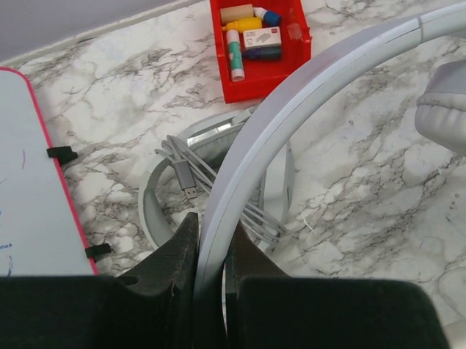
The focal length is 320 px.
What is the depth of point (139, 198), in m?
0.387
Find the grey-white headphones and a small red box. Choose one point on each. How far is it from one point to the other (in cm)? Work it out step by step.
Grey-white headphones: at (200, 146), depth ≈ 36.1 cm
Small red box: at (265, 76), depth ≈ 47.4 cm
Gap in the image plane ≈ 14.5 cm
Depth gap = 47.4 - 36.1 = 11.3 cm
Distance = √(gap in the image plane² + depth gap²) = √(14.5² + 11.3²) = 18.4 cm
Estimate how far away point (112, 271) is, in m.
0.423
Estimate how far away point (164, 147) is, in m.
0.382
